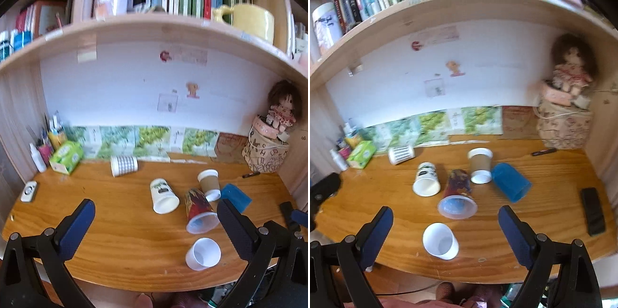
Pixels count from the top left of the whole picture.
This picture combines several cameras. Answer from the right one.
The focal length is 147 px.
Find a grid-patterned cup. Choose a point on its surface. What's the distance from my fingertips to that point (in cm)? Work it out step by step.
Where the fingertips would meet: pixel (447, 207), depth ≈ 12.9 cm
Grid-patterned cup: pixel (401, 154), depth ≈ 52.8 cm
Forward = object depth − fingertip depth = 52.8 − 12.9 = 39.9 cm
Right of the fingertips ≈ -17.0 cm
Down from the fingertips ≈ -8.3 cm
Straight-line distance = √(forward² + right² + down²) = √(39.9² + (-17.0)² + (-8.3)²) = 44.2 cm
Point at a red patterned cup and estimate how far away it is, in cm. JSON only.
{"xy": [457, 194], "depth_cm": 31.9}
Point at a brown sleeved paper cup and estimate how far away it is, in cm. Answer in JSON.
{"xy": [480, 165], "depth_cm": 39.7}
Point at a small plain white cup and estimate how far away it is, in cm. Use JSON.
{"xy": [440, 241], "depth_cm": 30.4}
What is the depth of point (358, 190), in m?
0.52
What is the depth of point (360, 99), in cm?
55.6
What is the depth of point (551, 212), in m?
0.30
